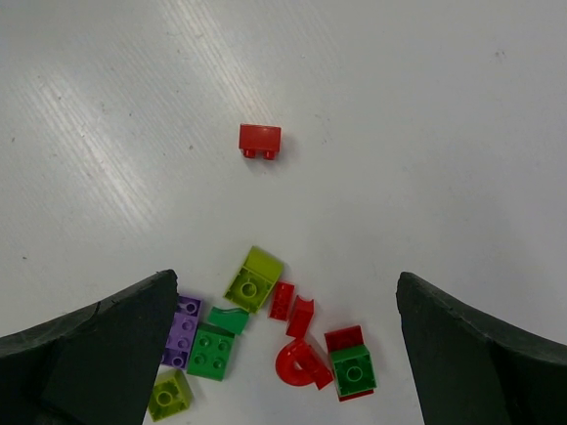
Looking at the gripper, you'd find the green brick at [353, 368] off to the right in this shot.
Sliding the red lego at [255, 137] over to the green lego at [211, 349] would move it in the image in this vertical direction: down.
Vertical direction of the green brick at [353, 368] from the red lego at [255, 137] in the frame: down
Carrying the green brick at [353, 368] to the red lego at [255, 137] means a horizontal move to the left in the frame.
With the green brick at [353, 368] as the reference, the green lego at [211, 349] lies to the left in the picture.
